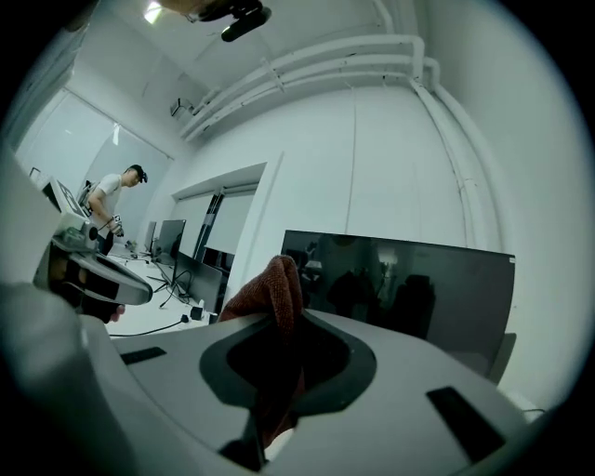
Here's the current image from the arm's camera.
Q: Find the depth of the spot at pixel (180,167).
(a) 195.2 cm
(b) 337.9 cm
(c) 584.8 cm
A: a
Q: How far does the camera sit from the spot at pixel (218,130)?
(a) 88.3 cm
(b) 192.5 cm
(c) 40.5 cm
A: b
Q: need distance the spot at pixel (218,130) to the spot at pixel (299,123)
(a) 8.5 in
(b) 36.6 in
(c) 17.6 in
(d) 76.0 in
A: d
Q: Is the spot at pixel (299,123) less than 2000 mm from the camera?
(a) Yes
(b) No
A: a
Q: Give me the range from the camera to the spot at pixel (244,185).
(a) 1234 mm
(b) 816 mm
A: a
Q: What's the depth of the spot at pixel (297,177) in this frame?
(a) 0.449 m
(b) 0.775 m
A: b
